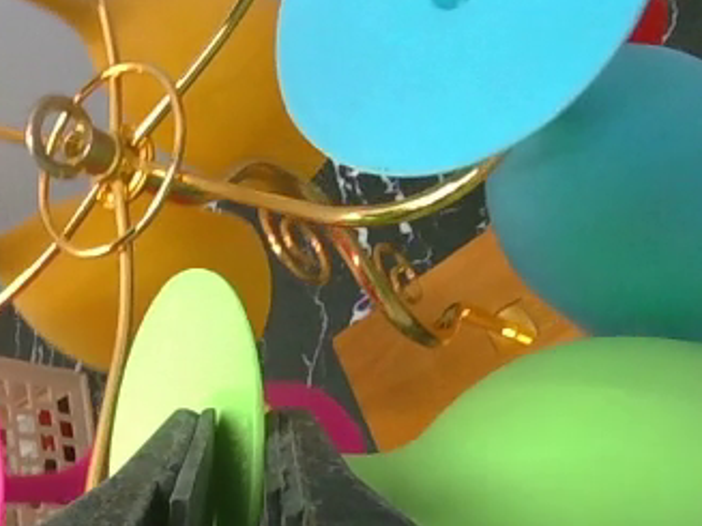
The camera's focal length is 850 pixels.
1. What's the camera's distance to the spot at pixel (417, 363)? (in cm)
50.6 centimetres.
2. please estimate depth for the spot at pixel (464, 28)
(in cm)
15.2 centimetres.
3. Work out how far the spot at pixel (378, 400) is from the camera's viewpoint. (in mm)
515 millimetres.
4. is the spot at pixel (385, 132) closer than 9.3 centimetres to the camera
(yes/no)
No.
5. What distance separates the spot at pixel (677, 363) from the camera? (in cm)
16.7 centimetres.
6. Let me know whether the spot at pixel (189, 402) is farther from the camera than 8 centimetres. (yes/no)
Yes.
